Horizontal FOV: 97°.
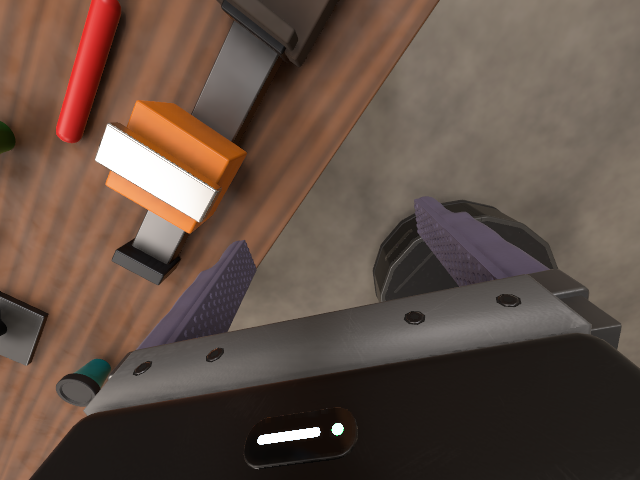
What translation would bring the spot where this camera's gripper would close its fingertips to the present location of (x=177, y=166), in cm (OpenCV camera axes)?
(-10.4, -4.8, 0.7)

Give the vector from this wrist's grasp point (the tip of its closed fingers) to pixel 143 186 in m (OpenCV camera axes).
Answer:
(-0.130, -0.035, 0.012)

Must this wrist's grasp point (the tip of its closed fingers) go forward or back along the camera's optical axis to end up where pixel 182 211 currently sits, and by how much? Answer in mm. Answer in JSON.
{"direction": "forward", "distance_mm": 19}

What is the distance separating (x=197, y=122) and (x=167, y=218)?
0.265 ft

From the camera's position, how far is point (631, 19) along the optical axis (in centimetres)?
85.8

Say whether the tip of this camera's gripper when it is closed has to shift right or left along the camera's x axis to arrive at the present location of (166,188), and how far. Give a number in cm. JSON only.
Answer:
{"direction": "left", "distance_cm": 11.4}

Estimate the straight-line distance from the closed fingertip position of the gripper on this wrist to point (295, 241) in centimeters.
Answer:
100.0

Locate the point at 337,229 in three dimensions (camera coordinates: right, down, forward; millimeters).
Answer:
(71, -43, 1154)

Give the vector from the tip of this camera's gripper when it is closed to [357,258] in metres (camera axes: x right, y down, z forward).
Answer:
(0.152, 0.081, 1.018)

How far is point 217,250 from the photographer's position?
12.23 inches

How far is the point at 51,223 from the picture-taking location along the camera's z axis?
11.93 inches

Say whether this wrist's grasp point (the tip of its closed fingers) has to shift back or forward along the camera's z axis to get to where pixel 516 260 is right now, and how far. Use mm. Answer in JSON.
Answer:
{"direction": "back", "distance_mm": 93}

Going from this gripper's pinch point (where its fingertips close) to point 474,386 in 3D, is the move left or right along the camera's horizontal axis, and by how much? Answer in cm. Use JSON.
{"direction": "right", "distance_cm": 1.9}

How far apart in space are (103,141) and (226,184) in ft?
0.280

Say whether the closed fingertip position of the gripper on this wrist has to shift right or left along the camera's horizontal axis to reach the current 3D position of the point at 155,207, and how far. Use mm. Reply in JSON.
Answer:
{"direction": "left", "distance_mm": 133}

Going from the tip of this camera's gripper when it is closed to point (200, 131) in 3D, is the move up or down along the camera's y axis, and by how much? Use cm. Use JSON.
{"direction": "up", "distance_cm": 8.0}

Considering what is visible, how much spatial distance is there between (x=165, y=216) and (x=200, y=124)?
0.259 feet

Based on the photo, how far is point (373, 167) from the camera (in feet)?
3.452

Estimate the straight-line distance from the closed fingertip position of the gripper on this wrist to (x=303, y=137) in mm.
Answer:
122

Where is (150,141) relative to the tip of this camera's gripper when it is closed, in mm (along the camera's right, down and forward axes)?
(-125, -66, 12)
